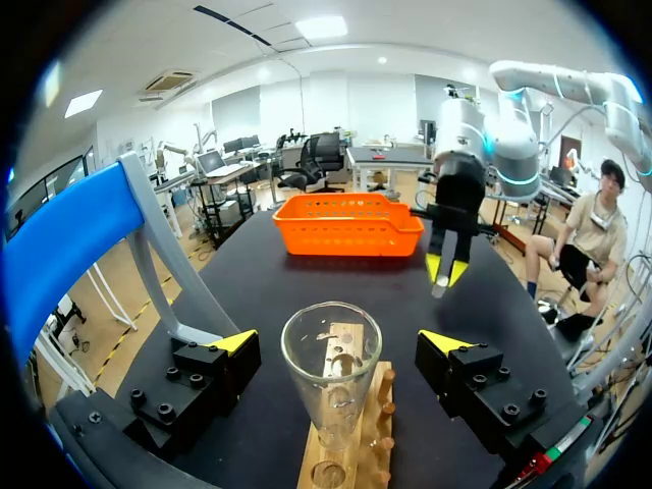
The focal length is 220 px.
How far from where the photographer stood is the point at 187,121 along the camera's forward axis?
12.222 ft

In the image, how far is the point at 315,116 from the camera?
431.3 cm

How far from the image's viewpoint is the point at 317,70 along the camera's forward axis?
11.653ft

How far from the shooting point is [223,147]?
4749 mm

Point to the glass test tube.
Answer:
[332,383]

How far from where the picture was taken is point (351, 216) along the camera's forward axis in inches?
20.71

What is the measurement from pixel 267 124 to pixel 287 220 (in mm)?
5487

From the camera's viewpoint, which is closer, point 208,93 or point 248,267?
point 248,267

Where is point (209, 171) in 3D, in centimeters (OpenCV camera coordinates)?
(-123.2, -80.4, 172.6)

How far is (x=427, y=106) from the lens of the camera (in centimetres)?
387.7

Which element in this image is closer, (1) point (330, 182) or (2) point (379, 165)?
(2) point (379, 165)

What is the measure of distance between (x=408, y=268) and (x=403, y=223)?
155mm

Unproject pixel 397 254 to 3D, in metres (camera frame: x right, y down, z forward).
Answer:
(0.123, -0.001, 0.422)

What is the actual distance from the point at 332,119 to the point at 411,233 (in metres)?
5.008

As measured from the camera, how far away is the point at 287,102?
4.194 meters

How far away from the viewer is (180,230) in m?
2.581

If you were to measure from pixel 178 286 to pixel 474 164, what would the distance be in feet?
6.852

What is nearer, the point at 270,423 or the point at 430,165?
the point at 270,423
